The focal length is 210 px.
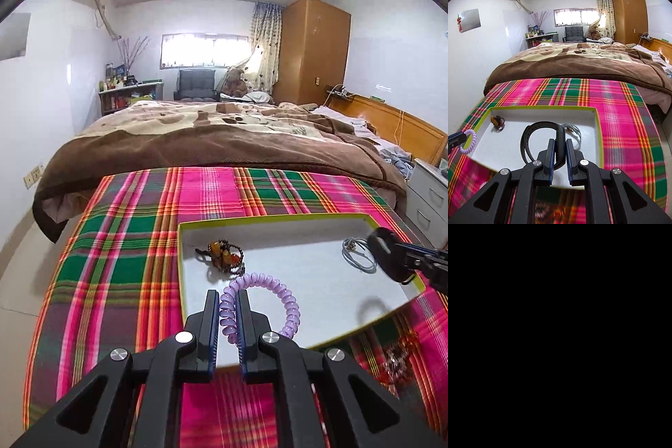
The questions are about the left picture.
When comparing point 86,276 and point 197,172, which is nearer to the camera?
point 86,276

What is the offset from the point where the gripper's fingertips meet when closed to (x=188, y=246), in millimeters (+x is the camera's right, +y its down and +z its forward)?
(-42, -21, 107)

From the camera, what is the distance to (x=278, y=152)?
73.3 centimetres

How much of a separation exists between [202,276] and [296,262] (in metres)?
0.107

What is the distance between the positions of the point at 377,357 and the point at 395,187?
1001 millimetres

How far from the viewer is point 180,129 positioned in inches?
29.45

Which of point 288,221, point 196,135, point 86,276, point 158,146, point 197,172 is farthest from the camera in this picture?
point 196,135

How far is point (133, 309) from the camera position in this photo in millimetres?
174

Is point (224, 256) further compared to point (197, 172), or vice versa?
point (197, 172)

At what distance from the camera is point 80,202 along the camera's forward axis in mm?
707

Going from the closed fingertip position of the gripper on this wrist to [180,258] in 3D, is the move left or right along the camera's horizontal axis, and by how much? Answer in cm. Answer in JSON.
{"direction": "left", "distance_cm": 4.3}

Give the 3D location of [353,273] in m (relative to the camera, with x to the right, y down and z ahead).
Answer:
(0.160, 0.058, 0.221)

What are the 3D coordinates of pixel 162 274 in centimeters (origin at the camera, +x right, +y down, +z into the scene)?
(-6.5, 5.2, 21.1)

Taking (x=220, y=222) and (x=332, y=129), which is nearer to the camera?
(x=220, y=222)

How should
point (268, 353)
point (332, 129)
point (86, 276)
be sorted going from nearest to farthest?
1. point (268, 353)
2. point (86, 276)
3. point (332, 129)

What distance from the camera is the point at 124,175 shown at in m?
0.376

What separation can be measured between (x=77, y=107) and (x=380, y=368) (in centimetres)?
246.9

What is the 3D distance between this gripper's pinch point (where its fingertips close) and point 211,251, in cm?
8.2

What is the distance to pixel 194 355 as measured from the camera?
6.5 cm

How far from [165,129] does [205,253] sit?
70.0cm

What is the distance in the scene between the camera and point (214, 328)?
8.0 centimetres

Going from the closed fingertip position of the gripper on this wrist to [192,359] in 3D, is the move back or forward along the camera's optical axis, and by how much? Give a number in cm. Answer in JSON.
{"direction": "back", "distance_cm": 6.4}

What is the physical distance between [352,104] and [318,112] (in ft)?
1.328

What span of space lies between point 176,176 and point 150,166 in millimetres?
314

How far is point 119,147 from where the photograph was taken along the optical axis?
2.113ft

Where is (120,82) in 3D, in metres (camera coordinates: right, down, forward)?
(-1.273, -1.787, 1.971)

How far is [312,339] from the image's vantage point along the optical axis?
15.9cm
